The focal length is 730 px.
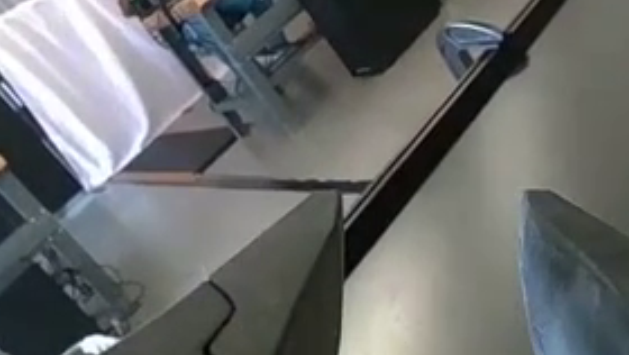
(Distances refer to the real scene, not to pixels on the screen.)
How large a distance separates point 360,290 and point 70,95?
4.378 meters

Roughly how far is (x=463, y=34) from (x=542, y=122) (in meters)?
0.210

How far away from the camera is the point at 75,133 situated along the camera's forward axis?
4630mm

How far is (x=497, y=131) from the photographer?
611mm

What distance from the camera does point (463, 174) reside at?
23.27 inches

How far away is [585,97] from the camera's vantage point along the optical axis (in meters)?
0.565

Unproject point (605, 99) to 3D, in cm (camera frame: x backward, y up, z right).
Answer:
(-54.5, 6.0, 22.6)

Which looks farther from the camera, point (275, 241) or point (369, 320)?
point (369, 320)

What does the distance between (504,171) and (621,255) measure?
0.486 m

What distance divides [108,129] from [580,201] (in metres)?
4.489

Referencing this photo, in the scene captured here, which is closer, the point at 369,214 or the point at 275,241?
the point at 275,241

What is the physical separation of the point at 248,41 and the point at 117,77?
0.957m

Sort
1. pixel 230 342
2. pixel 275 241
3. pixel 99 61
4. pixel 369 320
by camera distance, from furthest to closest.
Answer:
pixel 99 61
pixel 369 320
pixel 275 241
pixel 230 342

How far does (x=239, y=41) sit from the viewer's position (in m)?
4.254

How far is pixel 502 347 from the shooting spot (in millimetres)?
410

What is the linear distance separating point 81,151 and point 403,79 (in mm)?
2088

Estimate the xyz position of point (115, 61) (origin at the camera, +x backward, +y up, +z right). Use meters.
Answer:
(-4.688, 0.743, -1.253)

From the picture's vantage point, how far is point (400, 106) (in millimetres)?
3614

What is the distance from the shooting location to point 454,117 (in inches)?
25.96

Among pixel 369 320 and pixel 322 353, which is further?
pixel 369 320

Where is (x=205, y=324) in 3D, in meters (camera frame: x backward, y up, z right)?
(-0.068, -0.013, -0.010)

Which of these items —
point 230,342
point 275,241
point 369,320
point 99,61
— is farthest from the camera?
point 99,61

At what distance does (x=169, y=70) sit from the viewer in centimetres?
478.4
